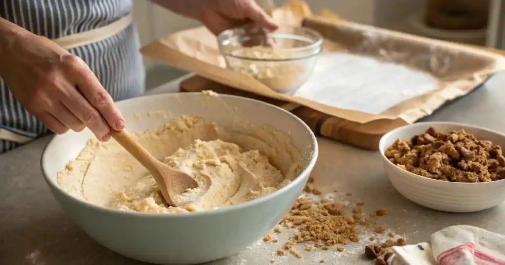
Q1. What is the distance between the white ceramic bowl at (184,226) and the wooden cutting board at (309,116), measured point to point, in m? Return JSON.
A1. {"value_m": 0.404}

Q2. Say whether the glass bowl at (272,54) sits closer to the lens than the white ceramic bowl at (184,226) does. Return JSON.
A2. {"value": false}

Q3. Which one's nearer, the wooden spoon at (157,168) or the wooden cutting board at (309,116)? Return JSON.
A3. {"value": "wooden spoon"}

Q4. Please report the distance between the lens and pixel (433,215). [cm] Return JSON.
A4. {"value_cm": 90.0}

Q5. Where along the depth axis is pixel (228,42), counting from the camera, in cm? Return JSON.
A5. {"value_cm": 125.1}

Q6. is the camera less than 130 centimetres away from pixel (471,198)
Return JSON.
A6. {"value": true}

